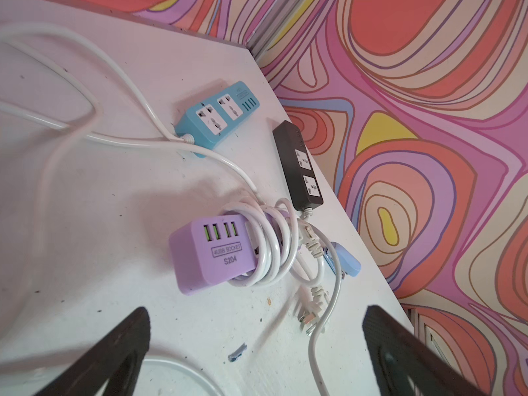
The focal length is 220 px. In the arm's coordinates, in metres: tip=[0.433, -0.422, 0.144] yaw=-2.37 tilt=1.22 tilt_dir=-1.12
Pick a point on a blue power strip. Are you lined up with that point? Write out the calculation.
Blue power strip: pixel (218, 113)
Spot straight below the gripper: (150, 341)
Gap right in the picture ≈ 0.007 m
Gap up in the picture ≈ 0.238 m
Picture right, in the arm's axes = (cos(yaw), sin(yaw)) = (cos(-2.37), sin(-2.37)) = (-0.717, -0.697)
Picture up, in the arm's axes = (-sin(yaw), cos(yaw)) = (0.697, -0.717)
Move = gap right · picture right + gap up · picture up = 0.007 · (-0.717, -0.697) + 0.238 · (0.697, -0.717) = (0.161, -0.176) m
New position = tip + move = (0.433, -0.422) + (0.161, -0.176) = (0.594, -0.598) m
Length of the move = √(0.161² + (-0.176)²) = 0.239 m
Lined up (within 0.02 m)? 0.239 ≥ 0.02, so no
